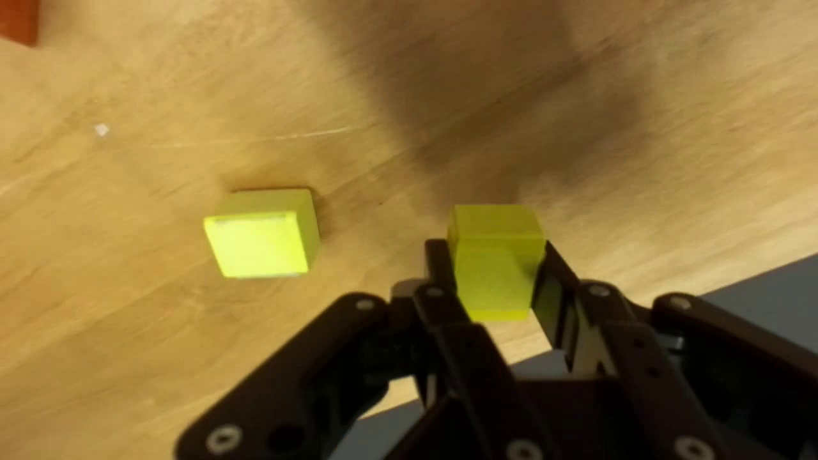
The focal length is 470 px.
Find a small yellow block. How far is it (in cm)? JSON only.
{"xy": [498, 271], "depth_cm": 15.2}
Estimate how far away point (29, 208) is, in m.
0.20
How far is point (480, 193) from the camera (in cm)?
19.5
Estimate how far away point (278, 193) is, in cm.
18.4
